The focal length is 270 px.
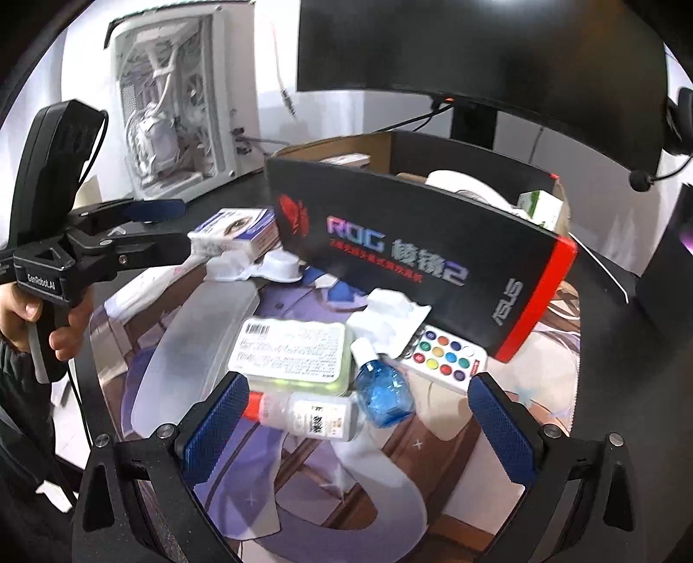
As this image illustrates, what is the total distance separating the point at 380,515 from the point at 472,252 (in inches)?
6.23

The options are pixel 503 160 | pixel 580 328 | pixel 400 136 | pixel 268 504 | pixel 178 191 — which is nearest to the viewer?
pixel 268 504

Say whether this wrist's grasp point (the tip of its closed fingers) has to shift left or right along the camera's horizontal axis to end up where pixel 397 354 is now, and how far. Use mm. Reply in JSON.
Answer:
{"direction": "right", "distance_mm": 24}

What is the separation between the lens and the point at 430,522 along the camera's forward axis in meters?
0.104

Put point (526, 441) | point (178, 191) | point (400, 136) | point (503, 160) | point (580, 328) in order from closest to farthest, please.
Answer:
point (526, 441)
point (580, 328)
point (503, 160)
point (400, 136)
point (178, 191)

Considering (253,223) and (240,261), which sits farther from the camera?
(253,223)

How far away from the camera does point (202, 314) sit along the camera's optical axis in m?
0.186

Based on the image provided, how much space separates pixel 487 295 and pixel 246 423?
0.173 metres

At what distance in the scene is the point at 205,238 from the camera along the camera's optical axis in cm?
25.8

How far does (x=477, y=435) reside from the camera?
0.141m

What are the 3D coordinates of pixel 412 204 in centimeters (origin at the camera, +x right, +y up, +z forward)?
(3.2, 5.7, 15.0)

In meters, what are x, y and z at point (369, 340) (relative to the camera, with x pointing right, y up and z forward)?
(0.007, -0.027, 0.180)

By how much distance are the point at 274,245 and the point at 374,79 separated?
32.1cm

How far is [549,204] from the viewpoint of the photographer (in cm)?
17.8

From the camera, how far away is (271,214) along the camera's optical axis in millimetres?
285

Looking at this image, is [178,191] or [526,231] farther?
[178,191]

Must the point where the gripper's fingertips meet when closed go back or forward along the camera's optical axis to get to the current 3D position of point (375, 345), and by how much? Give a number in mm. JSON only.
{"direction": "forward", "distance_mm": 48}

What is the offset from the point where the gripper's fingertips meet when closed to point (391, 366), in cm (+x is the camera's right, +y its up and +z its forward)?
(2.0, -0.6, 3.7)

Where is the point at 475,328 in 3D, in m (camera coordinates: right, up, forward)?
(0.083, -0.020, 0.176)

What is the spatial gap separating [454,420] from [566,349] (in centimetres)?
13.7

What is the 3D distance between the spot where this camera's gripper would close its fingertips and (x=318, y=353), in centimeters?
4.6

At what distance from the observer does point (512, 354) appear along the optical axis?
0.166 metres

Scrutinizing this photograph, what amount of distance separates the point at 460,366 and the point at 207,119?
1.873ft

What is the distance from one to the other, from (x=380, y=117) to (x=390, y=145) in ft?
1.160

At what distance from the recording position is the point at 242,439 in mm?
138

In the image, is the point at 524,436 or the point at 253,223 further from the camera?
the point at 253,223

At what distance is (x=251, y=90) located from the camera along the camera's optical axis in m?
0.387
